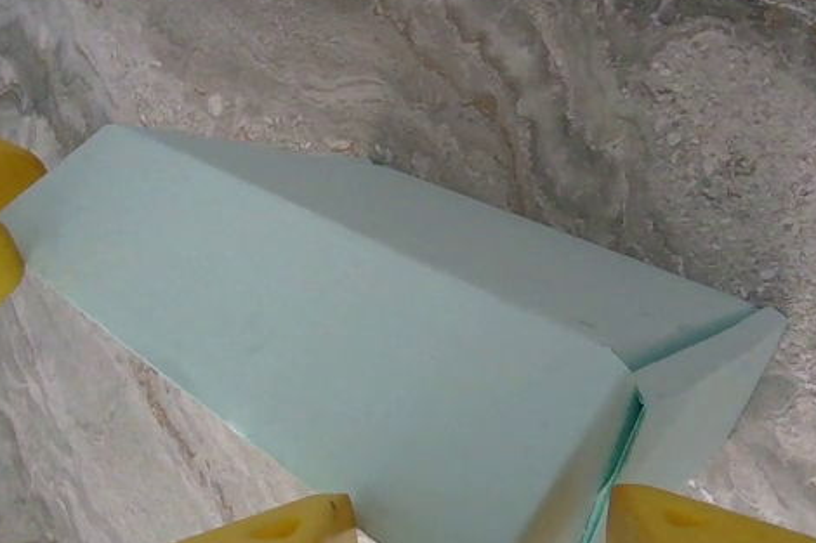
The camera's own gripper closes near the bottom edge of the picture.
> distance camera the pale aqua card box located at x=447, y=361
I need it in mm. No need to be exact.
107 millimeters.
> how far is the pale aqua card box off the gripper centerline, left or right, in mm? No need to be exact.
Left: 5 millimeters.
